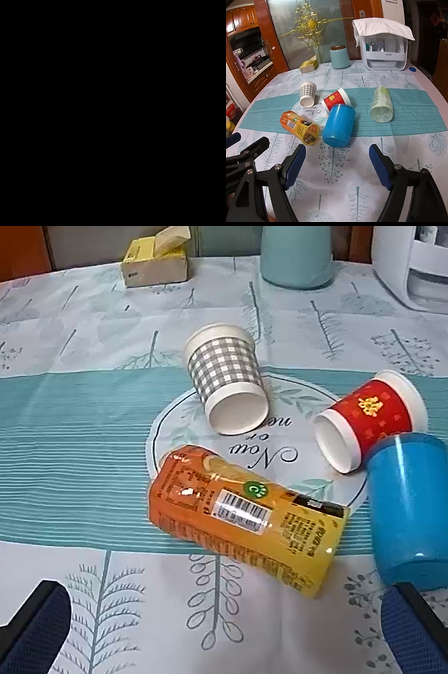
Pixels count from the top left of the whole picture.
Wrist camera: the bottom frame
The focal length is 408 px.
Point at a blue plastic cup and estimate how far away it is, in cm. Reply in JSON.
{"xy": [414, 509], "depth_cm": 24.3}
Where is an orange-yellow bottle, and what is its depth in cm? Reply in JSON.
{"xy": [246, 520], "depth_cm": 24.0}
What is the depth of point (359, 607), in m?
0.25
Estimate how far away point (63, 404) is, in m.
0.40
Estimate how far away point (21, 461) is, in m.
0.35
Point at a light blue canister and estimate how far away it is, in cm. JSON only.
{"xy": [296, 242], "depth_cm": 50.9}
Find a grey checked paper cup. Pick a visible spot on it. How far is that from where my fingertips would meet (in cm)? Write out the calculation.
Where the fingertips would meet: at (220, 582), depth ≈ 13.1 cm
Grey checked paper cup: at (226, 377), depth ≈ 33.1 cm
Forward = object depth − fingertip depth = 33.1 − 13.1 = 20.0 cm
Right of the fingertips ≈ 0.5 cm
Down from the fingertips ≈ -11.7 cm
Straight-line distance = √(forward² + right² + down²) = √(20.0² + 0.5² + (-11.7)²) = 23.2 cm
